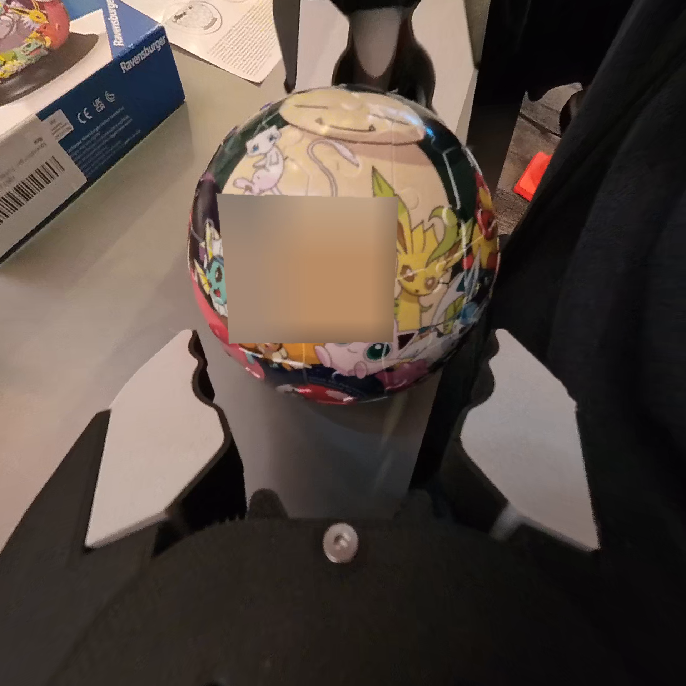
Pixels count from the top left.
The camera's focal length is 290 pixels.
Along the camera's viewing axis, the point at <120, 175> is 20.9 centimetres out.
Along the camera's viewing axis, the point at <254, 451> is 16.9 centimetres out.
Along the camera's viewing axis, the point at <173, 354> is 10.1 centimetres out.
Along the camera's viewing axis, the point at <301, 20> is 14.0 centimetres out.
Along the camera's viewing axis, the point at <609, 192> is 14.4 centimetres out.
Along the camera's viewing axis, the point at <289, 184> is 7.5 centimetres out.
